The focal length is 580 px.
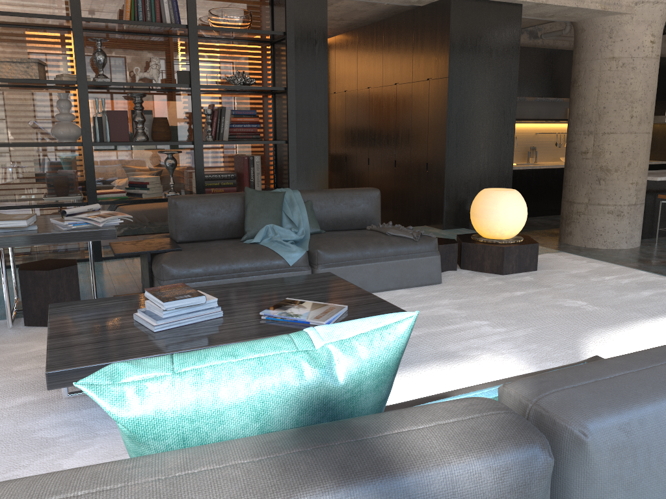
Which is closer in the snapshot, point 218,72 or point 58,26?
point 58,26

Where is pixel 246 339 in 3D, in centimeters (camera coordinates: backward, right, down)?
(-230, -35, 36)

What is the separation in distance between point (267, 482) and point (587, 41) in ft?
27.2

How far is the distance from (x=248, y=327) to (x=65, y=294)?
159 cm

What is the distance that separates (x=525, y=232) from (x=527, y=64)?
10.2 feet

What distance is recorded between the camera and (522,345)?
309cm

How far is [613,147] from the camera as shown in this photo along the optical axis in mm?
7625

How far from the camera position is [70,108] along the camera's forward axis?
5206 millimetres

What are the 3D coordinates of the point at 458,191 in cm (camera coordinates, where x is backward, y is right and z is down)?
(-673, 147, -68)

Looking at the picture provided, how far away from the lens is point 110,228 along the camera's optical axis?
11.3 ft

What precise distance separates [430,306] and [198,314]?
1.75 meters

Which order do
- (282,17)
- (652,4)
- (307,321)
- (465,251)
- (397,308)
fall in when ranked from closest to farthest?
(307,321)
(397,308)
(465,251)
(282,17)
(652,4)

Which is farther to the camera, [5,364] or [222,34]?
[222,34]

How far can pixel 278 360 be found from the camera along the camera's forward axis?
0.92 m

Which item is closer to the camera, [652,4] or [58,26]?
[58,26]

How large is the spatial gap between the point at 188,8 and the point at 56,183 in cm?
195

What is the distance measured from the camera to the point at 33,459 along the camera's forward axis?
2014 mm

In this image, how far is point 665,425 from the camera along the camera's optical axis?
97 cm

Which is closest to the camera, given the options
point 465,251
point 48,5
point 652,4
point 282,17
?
point 465,251

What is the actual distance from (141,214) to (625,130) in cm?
614

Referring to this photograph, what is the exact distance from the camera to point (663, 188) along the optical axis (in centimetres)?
855

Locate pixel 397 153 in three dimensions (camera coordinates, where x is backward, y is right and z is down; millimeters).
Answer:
(-7506, 834, -1257)

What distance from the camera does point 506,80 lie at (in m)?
6.74
